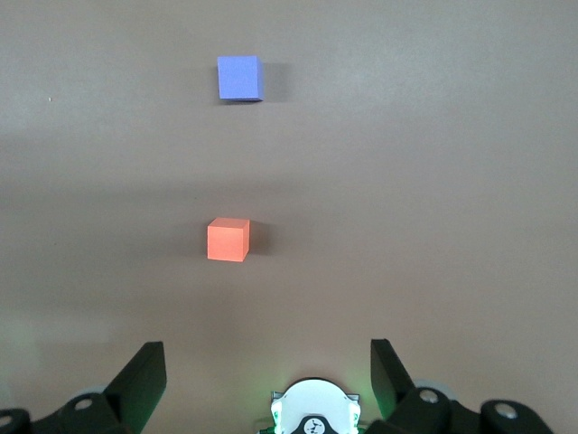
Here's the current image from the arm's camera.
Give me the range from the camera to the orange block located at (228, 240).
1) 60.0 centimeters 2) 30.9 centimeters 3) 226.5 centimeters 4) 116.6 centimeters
1)

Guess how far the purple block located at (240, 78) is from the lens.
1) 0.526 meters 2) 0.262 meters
1)

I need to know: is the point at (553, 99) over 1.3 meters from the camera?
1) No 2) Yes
1)

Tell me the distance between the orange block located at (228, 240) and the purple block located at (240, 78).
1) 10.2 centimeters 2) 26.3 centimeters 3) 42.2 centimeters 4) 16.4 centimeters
2)

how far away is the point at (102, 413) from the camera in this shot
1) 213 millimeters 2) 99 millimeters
2)

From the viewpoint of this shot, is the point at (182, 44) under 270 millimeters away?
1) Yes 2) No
2)

